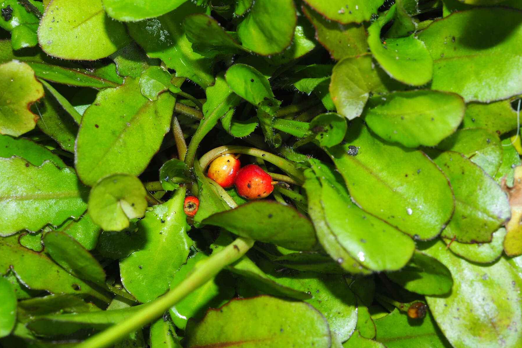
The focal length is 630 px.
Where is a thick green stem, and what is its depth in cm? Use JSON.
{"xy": [252, 152], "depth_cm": 14.0}
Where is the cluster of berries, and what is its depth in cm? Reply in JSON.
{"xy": [236, 177], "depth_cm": 14.1}
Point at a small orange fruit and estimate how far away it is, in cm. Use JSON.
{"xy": [253, 182], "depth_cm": 13.6}
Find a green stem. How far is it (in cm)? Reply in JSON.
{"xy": [130, 322], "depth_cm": 10.1}
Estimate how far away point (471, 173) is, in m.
0.122
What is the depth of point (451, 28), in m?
0.125
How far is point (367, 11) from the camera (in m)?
0.128
